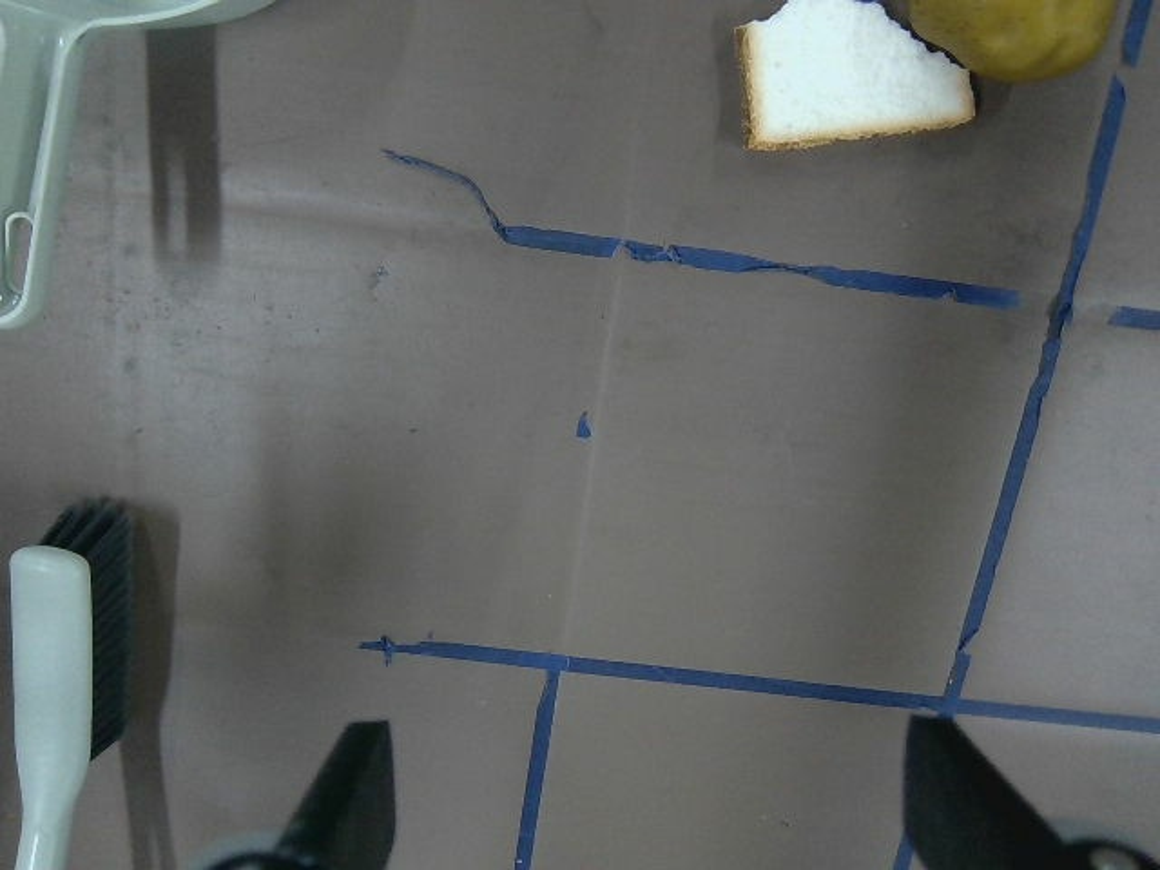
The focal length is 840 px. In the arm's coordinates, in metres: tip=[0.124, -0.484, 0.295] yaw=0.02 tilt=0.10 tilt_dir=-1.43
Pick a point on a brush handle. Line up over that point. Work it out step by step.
Brush handle: pixel (49, 579)
Going straight down, the gripper lands at: (599, 427)
Offset right in the image ≈ -0.272 m
Offset up in the image ≈ -0.057 m
Image right, in the arm's axes = (cos(yaw), sin(yaw)) = (cos(0.02), sin(0.02)) = (1.000, 0.020)
Image up, in the arm's axes = (-sin(yaw), cos(yaw)) = (-0.020, 1.000)
Move = offset right * image right + offset up * image up = -0.272 * (1.000, 0.020) + (-0.057) * (-0.020, 1.000) = (-0.271, -0.062) m
Goal = tip + move = (0.124, -0.484) + (-0.271, -0.062) = (-0.147, -0.546) m
Length of the move = sqrt((-0.271)^2 + (-0.062)^2) = 0.278 m
Already lined up (within 0.02 m)? 0.278 >= 0.02, so no
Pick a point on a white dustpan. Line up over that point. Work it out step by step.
White dustpan: pixel (46, 35)
Going straight down, the gripper lands at: (599, 427)
Offset right in the image ≈ -0.230 m
Offset up in the image ≈ 0.189 m
Image right, in the arm's axes = (cos(yaw), sin(yaw)) = (cos(0.02), sin(0.02)) = (1.000, 0.020)
Image up, in the arm's axes = (-sin(yaw), cos(yaw)) = (-0.020, 1.000)
Move = offset right * image right + offset up * image up = -0.230 * (1.000, 0.020) + 0.189 * (-0.020, 1.000) = (-0.234, 0.184) m
Goal = tip + move = (0.124, -0.484) + (-0.234, 0.184) = (-0.110, -0.300) m
Length of the move = sqrt((-0.234)^2 + 0.184^2) = 0.298 m
Already lined up (within 0.02 m)? 0.298 >= 0.02, so no
